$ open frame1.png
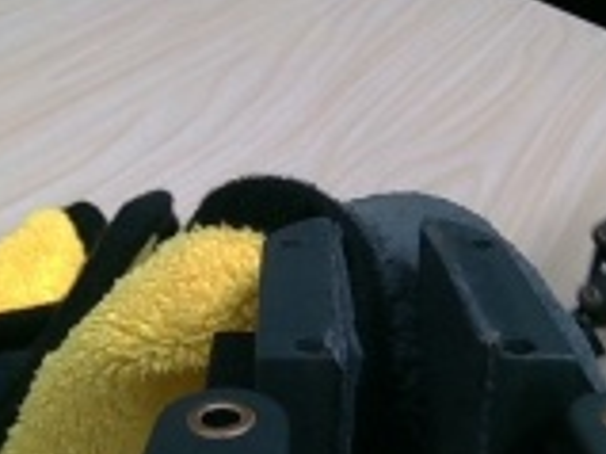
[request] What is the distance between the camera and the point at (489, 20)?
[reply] Somewhere near 529 mm.
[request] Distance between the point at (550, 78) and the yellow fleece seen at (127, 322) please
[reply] It's about 422 mm.
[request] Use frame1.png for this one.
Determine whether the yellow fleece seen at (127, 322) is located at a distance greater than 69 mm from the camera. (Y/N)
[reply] Y.
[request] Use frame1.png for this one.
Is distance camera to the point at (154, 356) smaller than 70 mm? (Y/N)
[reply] N.
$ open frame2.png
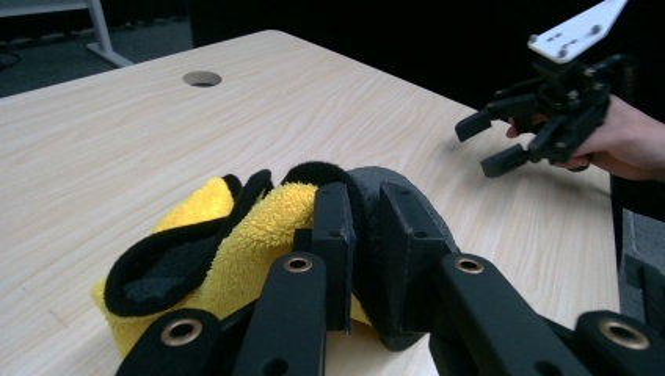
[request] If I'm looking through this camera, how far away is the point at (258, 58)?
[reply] Its depth is about 541 mm.
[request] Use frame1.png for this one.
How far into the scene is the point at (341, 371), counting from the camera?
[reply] Its depth is about 77 mm.
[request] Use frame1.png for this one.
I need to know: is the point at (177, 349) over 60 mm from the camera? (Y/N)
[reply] Y.
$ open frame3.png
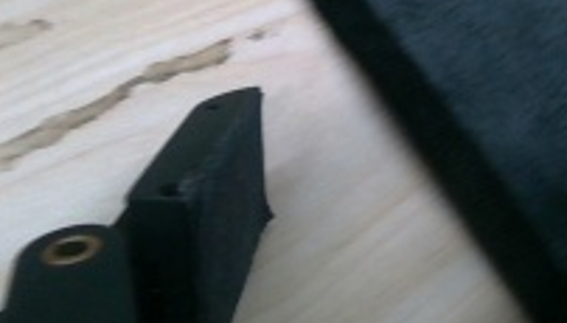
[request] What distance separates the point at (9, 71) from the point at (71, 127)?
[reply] I get 19 mm.
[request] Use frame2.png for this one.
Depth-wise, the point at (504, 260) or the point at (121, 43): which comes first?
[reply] The point at (504, 260), by the look of it.
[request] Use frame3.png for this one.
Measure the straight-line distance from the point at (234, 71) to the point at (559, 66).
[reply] Estimated: 62 mm.
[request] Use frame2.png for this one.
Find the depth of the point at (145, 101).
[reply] Depth: 398 mm.
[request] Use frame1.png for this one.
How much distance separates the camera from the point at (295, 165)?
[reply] It's about 379 mm away.
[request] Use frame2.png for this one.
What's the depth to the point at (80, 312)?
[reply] The camera is 210 mm from the point at (80, 312).
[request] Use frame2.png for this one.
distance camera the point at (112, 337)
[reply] 203 mm or so.
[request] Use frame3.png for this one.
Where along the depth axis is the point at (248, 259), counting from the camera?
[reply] Depth: 97 mm.
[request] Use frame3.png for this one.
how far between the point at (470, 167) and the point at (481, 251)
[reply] Roughly 18 mm.
